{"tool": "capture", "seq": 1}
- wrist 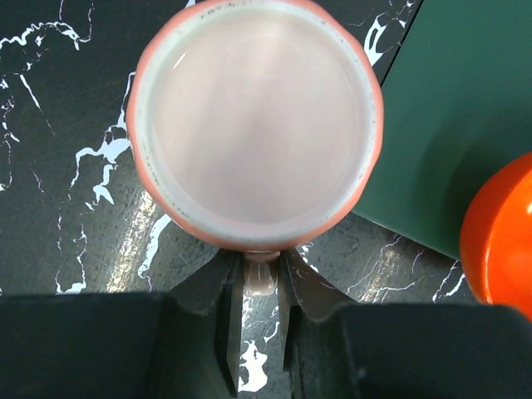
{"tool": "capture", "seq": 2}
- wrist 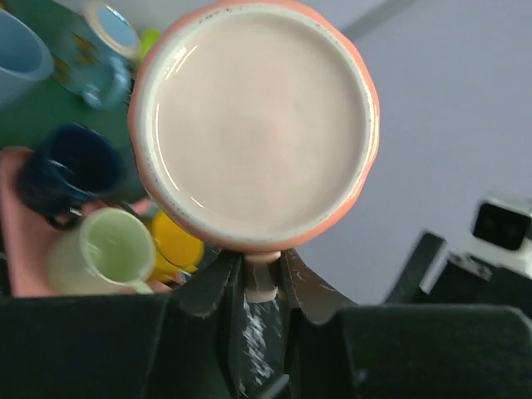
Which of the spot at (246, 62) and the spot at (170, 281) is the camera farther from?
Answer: The spot at (170, 281)
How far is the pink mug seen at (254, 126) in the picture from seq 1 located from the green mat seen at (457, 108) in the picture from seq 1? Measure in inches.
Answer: 6.0 inches
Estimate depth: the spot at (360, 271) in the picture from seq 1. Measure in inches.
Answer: 8.3 inches
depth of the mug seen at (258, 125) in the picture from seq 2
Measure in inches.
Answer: 4.2 inches
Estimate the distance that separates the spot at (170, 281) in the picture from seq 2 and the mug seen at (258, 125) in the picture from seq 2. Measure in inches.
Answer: 17.2 inches
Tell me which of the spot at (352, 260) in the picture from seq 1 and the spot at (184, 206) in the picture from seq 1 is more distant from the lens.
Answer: The spot at (352, 260) in the picture from seq 1
